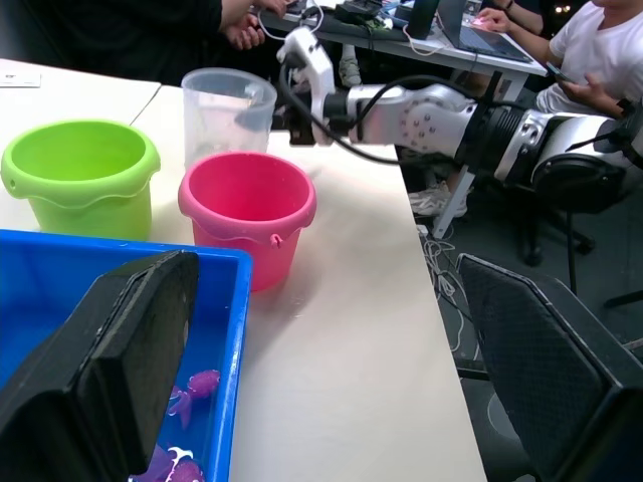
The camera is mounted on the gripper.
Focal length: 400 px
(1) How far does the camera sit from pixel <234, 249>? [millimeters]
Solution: 276mm
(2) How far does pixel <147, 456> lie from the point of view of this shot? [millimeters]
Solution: 64mm
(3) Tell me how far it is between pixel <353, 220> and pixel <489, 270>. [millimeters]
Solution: 374mm
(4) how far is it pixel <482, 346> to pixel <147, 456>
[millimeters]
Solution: 70mm
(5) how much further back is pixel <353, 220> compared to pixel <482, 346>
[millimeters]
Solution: 368mm
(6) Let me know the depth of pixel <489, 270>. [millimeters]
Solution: 83mm
